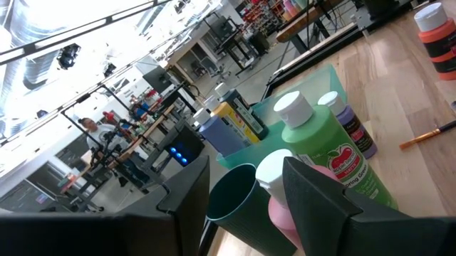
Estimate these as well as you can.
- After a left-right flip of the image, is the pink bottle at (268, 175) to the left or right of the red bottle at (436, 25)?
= right
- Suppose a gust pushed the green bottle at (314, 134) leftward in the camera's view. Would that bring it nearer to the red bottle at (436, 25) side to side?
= no
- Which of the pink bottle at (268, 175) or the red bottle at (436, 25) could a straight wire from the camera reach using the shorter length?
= the pink bottle
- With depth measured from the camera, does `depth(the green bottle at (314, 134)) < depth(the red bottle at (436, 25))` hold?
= yes
